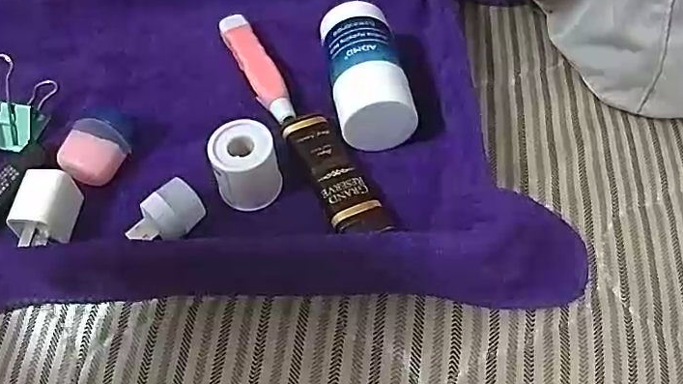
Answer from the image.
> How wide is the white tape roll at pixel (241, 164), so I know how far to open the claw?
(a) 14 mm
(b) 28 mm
b
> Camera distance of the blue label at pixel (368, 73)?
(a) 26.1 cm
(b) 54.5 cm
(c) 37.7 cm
a
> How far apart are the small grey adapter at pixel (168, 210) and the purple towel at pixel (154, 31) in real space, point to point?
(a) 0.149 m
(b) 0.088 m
a
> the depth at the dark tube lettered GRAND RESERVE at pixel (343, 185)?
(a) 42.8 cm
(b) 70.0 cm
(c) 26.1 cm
c
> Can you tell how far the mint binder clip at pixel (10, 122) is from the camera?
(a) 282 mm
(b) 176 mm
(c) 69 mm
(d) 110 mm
a
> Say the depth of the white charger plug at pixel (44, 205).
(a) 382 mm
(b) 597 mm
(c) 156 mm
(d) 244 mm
d
